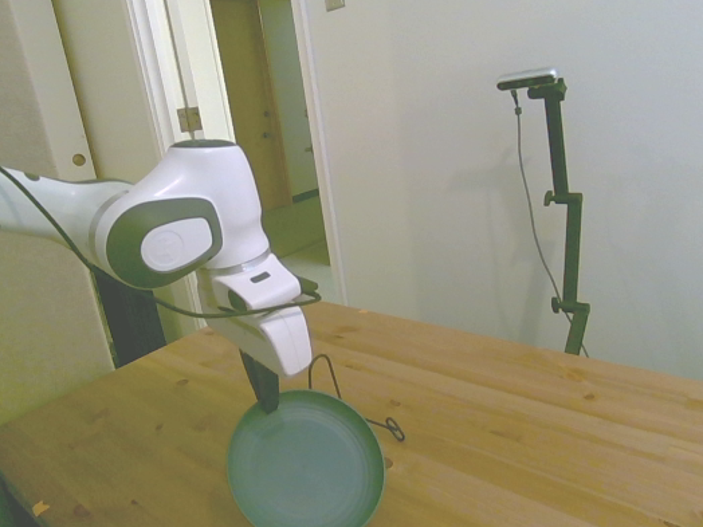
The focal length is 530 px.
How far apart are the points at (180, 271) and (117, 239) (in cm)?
6.3
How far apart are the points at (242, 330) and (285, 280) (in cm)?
9.7
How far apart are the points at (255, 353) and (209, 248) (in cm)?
15.2
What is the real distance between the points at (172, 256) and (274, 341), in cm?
13.6
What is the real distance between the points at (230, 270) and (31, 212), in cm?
20.0
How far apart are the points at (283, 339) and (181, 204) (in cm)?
17.4
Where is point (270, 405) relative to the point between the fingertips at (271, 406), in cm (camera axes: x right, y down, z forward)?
0.0, -0.6, -1.3
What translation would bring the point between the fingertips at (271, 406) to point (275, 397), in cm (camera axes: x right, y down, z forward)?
0.7, -1.6, -1.1
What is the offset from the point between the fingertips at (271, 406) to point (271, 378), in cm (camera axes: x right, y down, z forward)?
0.5, -4.4, -2.8
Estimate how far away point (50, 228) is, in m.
0.538
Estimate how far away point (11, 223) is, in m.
0.509
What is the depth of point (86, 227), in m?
0.521
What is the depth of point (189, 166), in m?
0.521
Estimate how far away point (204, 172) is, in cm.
52.6
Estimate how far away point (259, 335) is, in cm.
58.2
